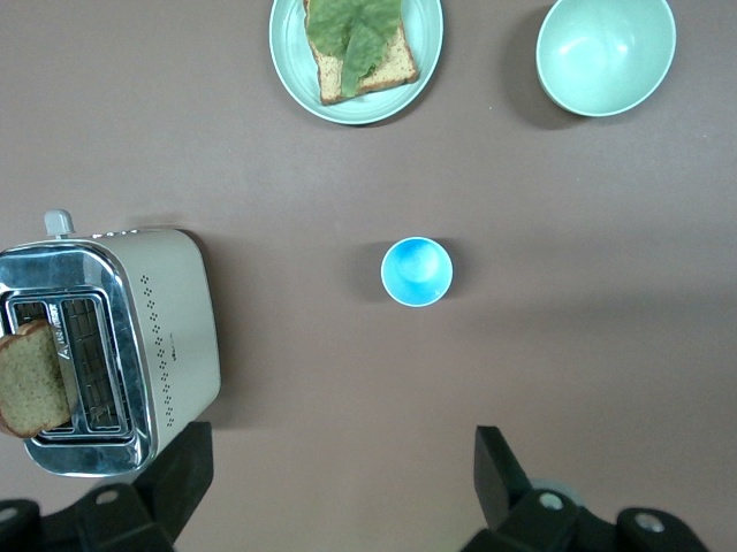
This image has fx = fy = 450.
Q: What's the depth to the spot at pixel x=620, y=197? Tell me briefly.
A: About 52.7 cm.
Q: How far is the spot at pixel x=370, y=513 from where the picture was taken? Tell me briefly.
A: Roughly 64.0 cm.
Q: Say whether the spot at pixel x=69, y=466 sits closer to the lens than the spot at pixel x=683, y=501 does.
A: yes
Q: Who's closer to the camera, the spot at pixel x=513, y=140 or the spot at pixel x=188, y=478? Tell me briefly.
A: That's the spot at pixel x=188, y=478.
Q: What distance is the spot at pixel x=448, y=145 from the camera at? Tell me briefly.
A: About 53.6 cm from the camera.
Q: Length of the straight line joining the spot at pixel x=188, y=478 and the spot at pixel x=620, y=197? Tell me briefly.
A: Just about 55.0 cm.
